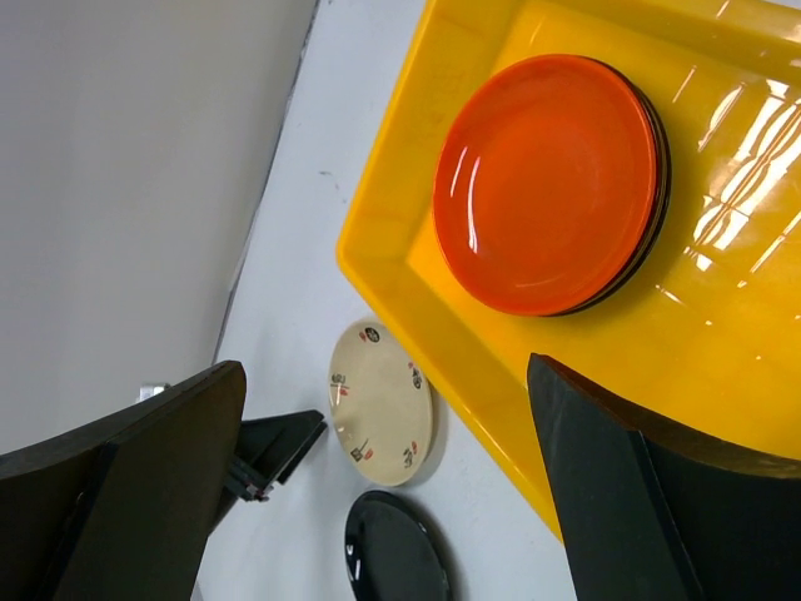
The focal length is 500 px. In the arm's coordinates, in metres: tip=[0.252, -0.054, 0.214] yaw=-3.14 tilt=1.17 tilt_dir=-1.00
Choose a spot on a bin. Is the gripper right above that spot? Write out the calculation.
Bin: pixel (700, 338)
Spot straight below the gripper: (668, 340)
Error right in the picture ≈ 0.016 m
Error up in the picture ≈ 0.001 m
Picture right, in the arm's axes = (cos(yaw), sin(yaw)) = (cos(-3.14), sin(-3.14)) = (-1.000, -0.002)
Picture up, in the arm's axes = (-sin(yaw), cos(yaw)) = (0.002, -1.000)
Move = error right × picture right + error up × picture up = 0.016 × (-1.000, -0.002) + 0.001 × (0.002, -1.000) = (-0.016, -0.001) m
Goal = tip + move = (0.252, -0.054) + (-0.016, -0.001) = (0.236, -0.055) m
Length of the move = √((-0.016)² + (-0.001)²) = 0.016 m
Lined up (within 0.02 m)? 0.016 < 0.02, so yes
